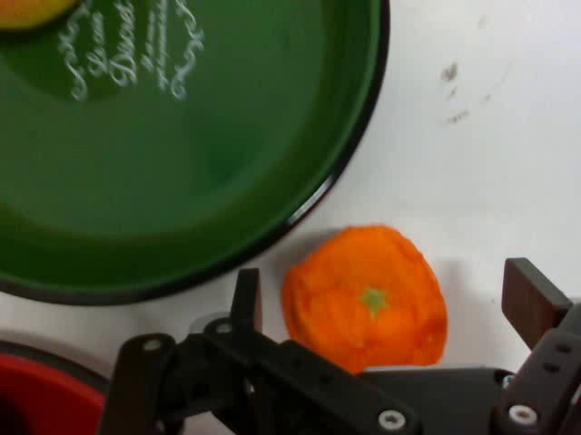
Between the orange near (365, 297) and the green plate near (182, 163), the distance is 4 in.
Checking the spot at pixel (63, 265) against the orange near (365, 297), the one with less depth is the orange near (365, 297).
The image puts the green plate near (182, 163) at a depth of 9 in.
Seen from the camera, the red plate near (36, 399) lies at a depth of 8 in.
